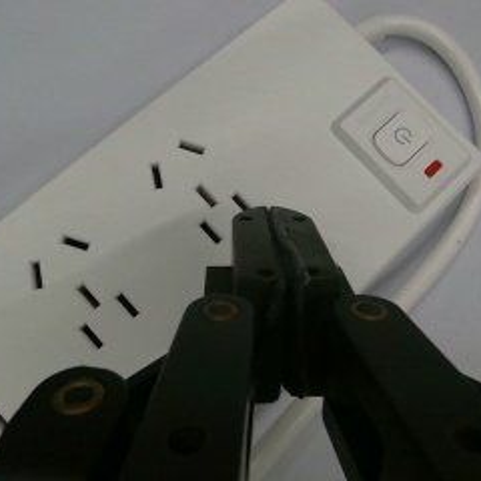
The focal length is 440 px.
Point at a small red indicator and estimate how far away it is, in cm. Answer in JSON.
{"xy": [433, 167], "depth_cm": 13.4}
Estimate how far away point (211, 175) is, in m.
0.131
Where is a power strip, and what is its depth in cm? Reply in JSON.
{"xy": [295, 127], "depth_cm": 13.6}
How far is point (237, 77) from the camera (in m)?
0.138
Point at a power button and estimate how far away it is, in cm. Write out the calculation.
Position in the image: (401, 135)
Opposite edges: (388, 123), (417, 151)
Span in pixels = √((417 − 388)² + (151 − 123)²) = 40 px
Physical span ≈ 1.2 cm
Depth = focal length × physical span / span in pixels = 440 × 1.2 / 40 = 13.2 cm
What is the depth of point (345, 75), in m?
0.140
